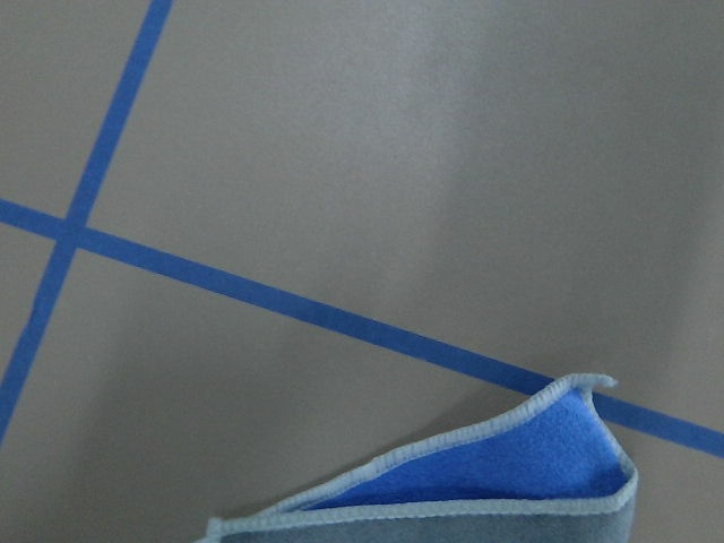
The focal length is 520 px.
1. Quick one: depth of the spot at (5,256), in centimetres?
23.3 cm.
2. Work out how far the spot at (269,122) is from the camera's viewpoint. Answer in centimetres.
23.7 cm.
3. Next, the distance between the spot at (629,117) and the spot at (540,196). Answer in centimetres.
5.5 cm.
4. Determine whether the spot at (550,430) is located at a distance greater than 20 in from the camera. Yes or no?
No.
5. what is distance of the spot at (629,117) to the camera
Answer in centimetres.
23.5 cm.
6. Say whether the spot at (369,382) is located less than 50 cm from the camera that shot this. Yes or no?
Yes.
